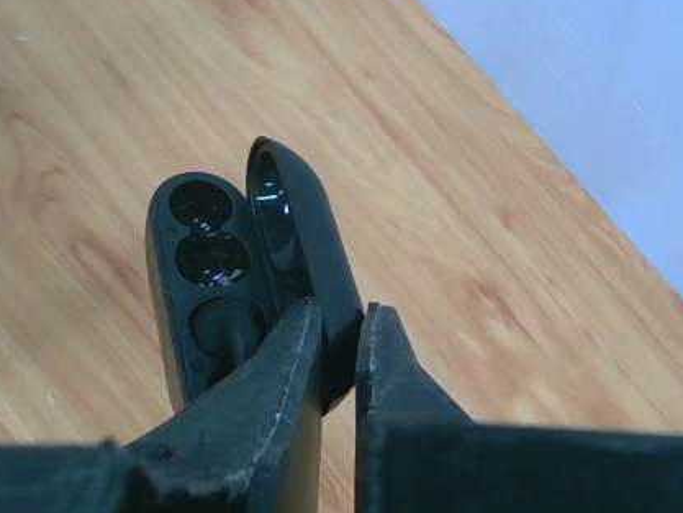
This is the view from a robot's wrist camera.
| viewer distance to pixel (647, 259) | 56.0 centimetres |
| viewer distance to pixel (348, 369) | 10.2 centimetres |
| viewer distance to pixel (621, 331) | 52.0 centimetres |
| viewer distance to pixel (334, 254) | 14.6 centimetres |
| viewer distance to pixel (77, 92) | 43.1 centimetres |
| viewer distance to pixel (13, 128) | 40.6 centimetres |
